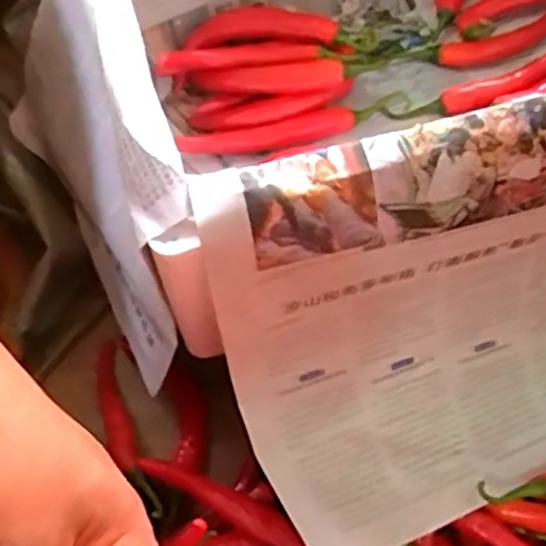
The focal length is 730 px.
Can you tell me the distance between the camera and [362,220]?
14.26 inches

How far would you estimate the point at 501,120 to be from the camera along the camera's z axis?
365 millimetres

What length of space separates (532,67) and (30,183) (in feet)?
1.262

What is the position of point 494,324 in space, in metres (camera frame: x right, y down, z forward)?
(0.142, 0.033, 0.468)

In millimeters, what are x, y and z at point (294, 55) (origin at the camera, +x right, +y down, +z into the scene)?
(16, -157, 520)

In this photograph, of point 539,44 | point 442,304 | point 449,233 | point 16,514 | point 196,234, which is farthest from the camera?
point 539,44

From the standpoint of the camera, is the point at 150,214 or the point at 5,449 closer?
the point at 5,449

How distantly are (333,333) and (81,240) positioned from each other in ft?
0.794

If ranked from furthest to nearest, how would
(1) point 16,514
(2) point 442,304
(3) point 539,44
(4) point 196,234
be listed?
1. (3) point 539,44
2. (2) point 442,304
3. (4) point 196,234
4. (1) point 16,514

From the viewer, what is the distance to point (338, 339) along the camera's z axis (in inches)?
17.01

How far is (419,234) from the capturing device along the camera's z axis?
37.9cm

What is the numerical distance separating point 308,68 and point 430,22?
0.137 m

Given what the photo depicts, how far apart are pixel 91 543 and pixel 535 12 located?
20.15 inches

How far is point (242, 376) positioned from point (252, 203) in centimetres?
11.8

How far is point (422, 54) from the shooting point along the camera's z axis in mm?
553

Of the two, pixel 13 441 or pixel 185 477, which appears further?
pixel 185 477

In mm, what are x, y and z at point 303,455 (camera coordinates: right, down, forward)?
(18, 109, 441)

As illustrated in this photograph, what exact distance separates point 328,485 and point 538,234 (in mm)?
192

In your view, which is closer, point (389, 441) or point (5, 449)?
point (5, 449)

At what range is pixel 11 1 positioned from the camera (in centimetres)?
53.3

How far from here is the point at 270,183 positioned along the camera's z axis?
353mm

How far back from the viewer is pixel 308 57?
52.4 cm

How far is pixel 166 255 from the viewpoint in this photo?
355 millimetres
